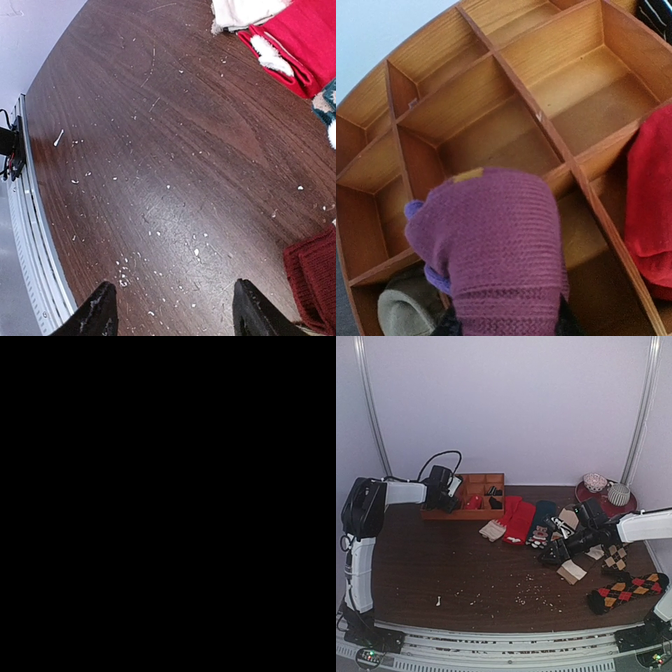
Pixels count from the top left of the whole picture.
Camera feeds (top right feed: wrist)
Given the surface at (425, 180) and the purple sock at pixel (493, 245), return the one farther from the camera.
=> The surface at (425, 180)
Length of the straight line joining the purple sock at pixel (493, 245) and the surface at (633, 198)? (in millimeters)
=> 71mm
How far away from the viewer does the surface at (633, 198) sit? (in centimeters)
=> 9.8cm
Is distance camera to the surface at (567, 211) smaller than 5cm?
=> Nope
